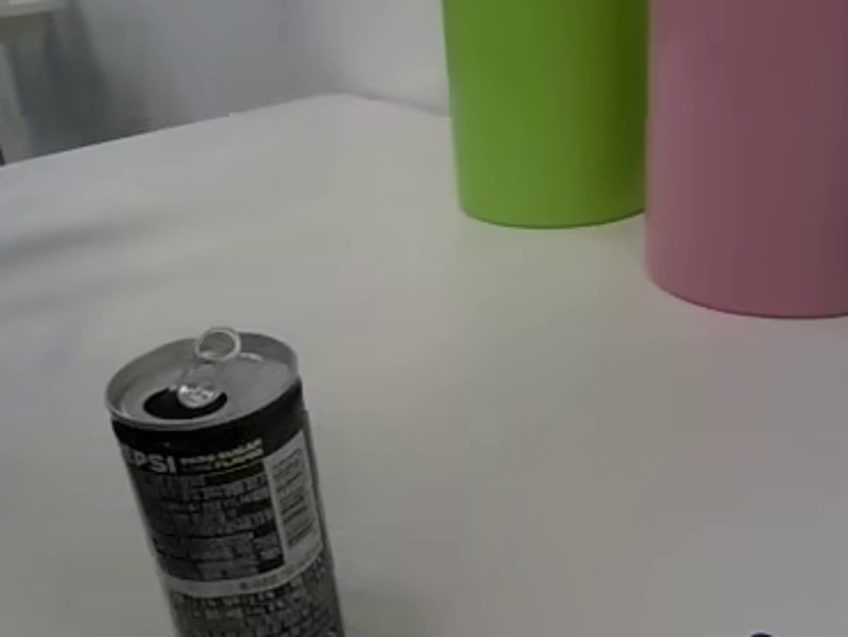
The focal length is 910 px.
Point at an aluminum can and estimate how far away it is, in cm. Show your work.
Location: (232, 523)
Endpoints: (147, 538), (319, 499)
Size in the image = √((319 - 147)² + (538 - 499)²) = 176 px
Physical size ≈ 4.9 cm
Distance = focal length × physical size / size in the image = 910 × 4.9 / 176 = 25.3 cm
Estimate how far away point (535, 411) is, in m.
0.414
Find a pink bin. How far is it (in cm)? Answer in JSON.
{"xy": [801, 65], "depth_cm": 41.0}
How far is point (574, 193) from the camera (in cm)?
61.5
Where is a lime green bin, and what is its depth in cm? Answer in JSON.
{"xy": [544, 46], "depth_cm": 56.9}
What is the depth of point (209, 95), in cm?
143.2
